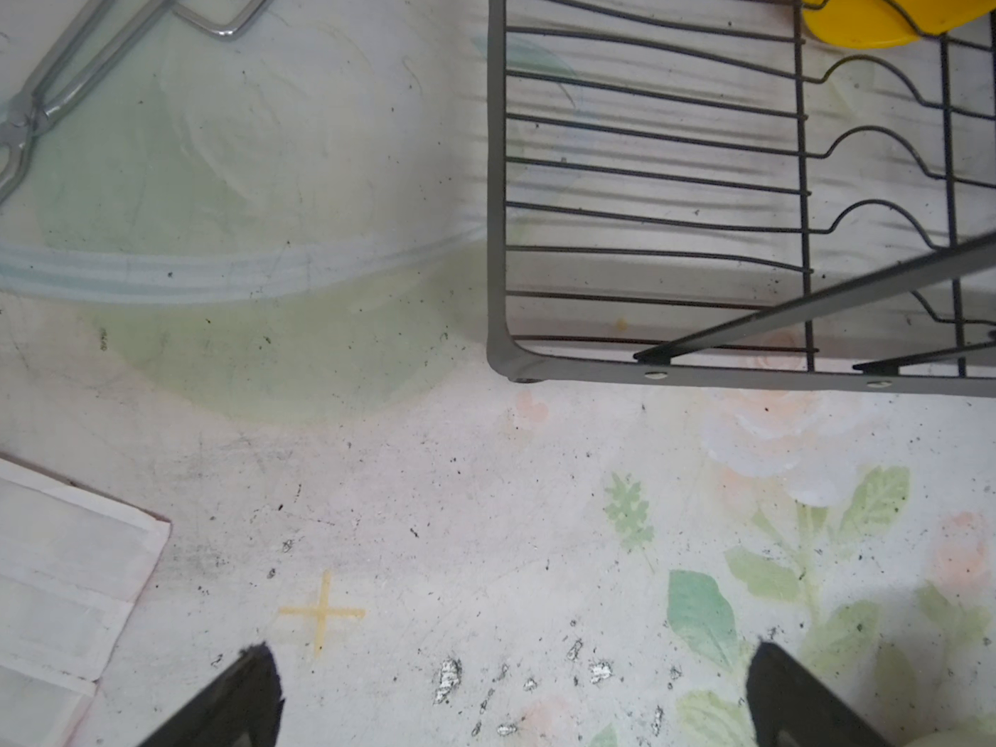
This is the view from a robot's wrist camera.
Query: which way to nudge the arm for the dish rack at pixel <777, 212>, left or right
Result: right
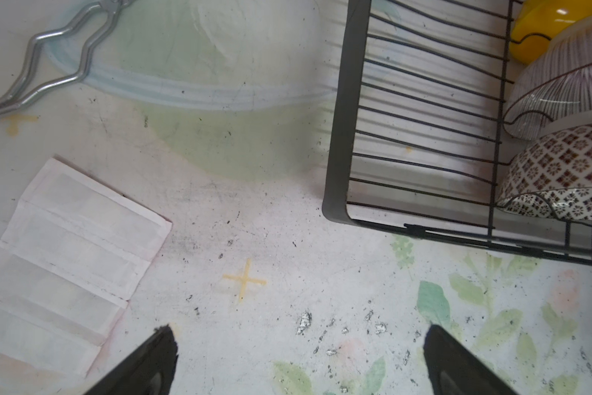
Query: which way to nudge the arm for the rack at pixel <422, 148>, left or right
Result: right
